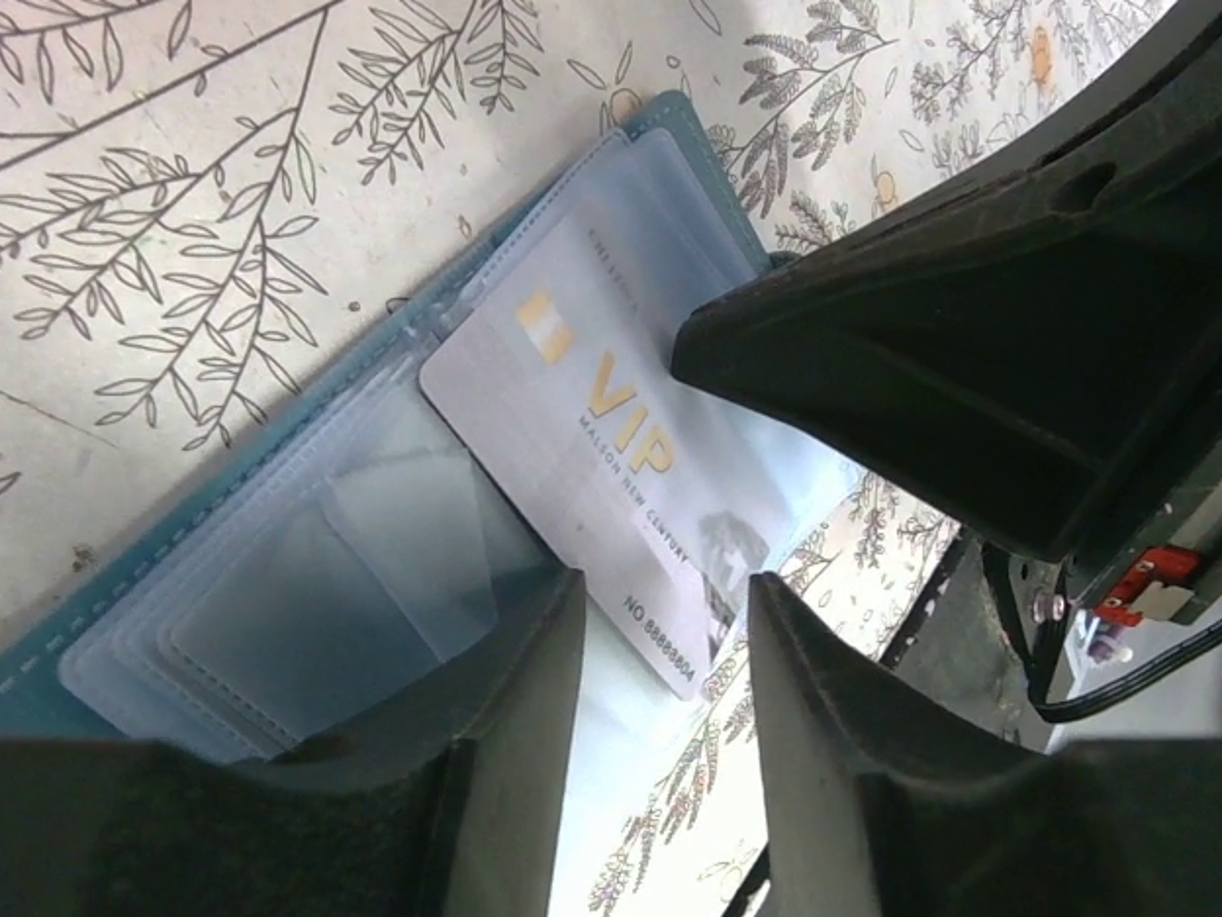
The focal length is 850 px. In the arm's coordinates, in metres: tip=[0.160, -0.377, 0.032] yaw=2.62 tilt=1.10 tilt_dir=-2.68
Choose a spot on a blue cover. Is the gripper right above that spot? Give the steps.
Blue cover: pixel (14, 704)
Where the gripper would land: (599, 574)
Gap right in the picture ≈ -0.089 m
Gap up in the picture ≈ -0.007 m
Picture right, in the arm's axes = (cos(yaw), sin(yaw)) = (cos(2.62), sin(2.62)) = (-0.867, 0.498)
Picture up, in the arm's axes = (-sin(yaw), cos(yaw)) = (-0.498, -0.867)
Move = gap right · picture right + gap up · picture up = -0.089 · (-0.867, 0.498) + (-0.007) · (-0.498, -0.867) = (0.081, -0.038) m
Goal = tip + move = (0.160, -0.377) + (0.081, -0.038) = (0.241, -0.415) m
Distance to move = √(0.081² + (-0.038)²) = 0.089 m
Lined up (within 0.02 m)? 0.089 ≥ 0.02, so no
